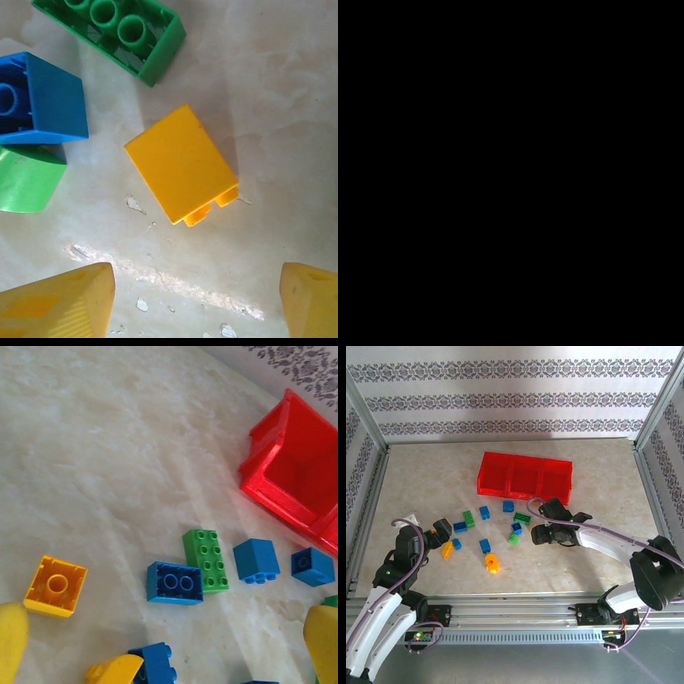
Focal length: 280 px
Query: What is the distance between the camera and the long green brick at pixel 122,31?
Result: 12.3 centimeters
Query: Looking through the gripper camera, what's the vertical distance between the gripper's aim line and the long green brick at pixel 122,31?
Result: 7.5 centimeters up
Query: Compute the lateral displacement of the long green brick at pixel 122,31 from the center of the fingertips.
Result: 3.3 centimeters left
